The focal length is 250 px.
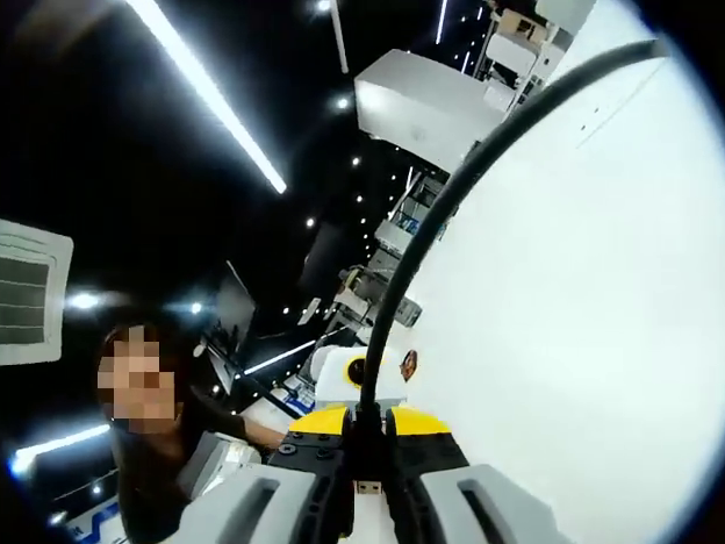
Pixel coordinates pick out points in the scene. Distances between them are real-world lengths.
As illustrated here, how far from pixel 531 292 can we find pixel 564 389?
0.380 ft

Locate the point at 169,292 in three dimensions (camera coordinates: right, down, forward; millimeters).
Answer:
(-2210, 184, 2160)

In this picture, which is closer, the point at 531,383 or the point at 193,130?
the point at 531,383

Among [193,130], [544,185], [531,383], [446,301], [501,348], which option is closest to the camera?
[531,383]

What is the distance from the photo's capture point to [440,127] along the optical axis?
2368 mm

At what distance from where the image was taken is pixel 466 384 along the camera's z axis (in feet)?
0.68

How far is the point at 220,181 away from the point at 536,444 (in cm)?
283.0

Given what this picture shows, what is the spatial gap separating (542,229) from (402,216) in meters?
5.17

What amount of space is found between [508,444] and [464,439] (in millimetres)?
54

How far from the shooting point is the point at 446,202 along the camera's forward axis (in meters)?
0.08

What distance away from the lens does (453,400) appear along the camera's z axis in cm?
21.0

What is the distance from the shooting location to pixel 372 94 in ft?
7.94

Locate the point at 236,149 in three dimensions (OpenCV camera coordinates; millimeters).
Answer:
(-1320, -1313, 2110)

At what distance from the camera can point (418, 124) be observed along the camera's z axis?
2.53 meters

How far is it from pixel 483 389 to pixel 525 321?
0.226ft

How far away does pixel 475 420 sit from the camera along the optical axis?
0.505ft

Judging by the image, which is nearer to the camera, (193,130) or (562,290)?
(562,290)

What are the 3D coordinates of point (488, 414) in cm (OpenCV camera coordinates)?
(9.5, 10.6, 14.5)

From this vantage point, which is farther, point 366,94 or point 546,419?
point 366,94

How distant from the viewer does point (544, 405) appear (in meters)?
0.10

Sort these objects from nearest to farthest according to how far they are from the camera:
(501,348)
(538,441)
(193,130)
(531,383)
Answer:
(538,441) → (531,383) → (501,348) → (193,130)

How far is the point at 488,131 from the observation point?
82.97 inches

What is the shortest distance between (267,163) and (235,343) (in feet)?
5.92
